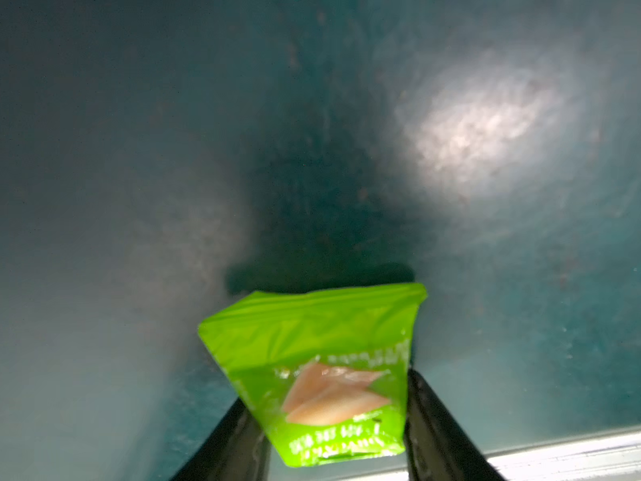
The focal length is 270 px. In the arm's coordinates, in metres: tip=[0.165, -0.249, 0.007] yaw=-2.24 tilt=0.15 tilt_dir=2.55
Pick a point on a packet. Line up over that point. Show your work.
Packet: at (323, 375)
Going straight down, the gripper lands at: (338, 385)
Offset right in the image: about -0.004 m
Offset up in the image: about 0.034 m
Image right, in the arm's axes = (cos(yaw), sin(yaw)) = (cos(-2.24), sin(-2.24)) = (-0.620, -0.784)
Image up, in the arm's axes = (-sin(yaw), cos(yaw)) = (0.784, -0.620)
Move = offset right * image right + offset up * image up = -0.004 * (-0.620, -0.784) + 0.034 * (0.784, -0.620) = (0.029, -0.018) m
Target = tip + move = (0.165, -0.249) + (0.029, -0.018) = (0.194, -0.267) m
Length of the move = sqrt(0.029^2 + (-0.018)^2) = 0.034 m
Lined up to begin with (within 0.02 m)? 0.034 >= 0.02, so no
